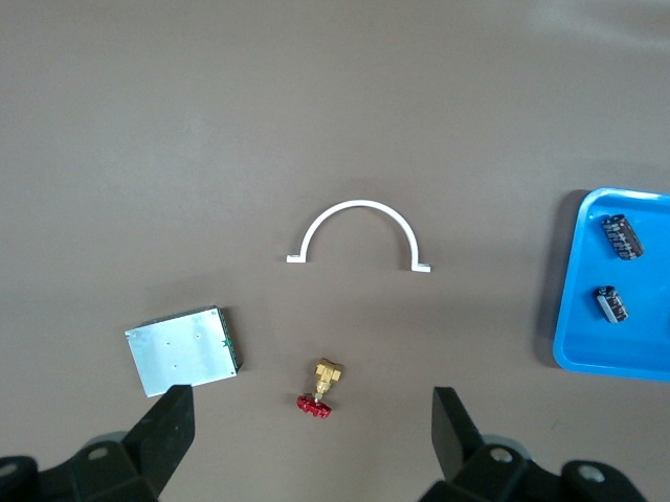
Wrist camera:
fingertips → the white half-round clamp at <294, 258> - 0.392 metres
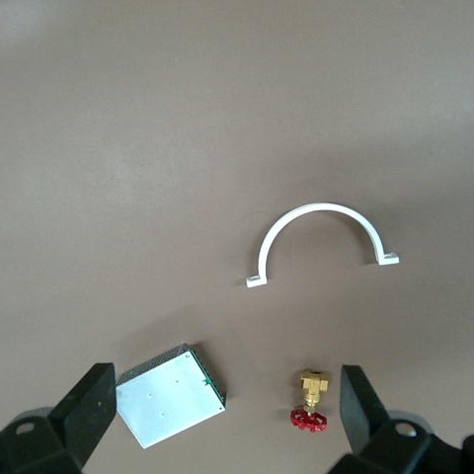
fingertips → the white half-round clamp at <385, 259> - 0.374 metres
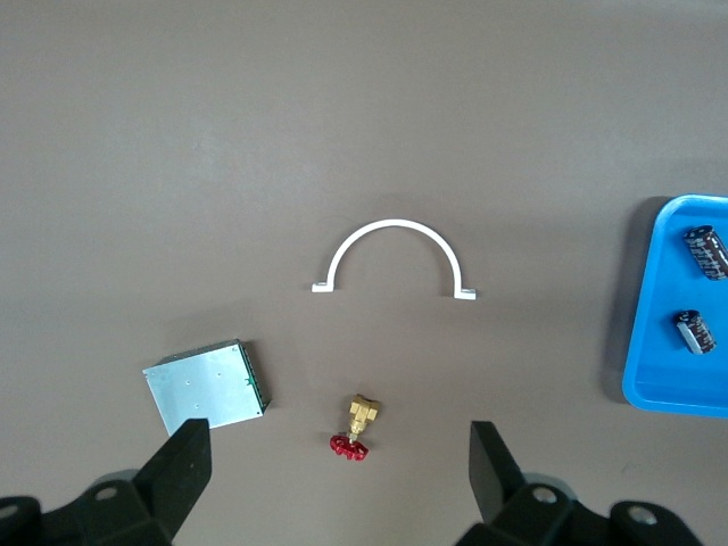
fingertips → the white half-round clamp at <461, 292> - 0.384 metres
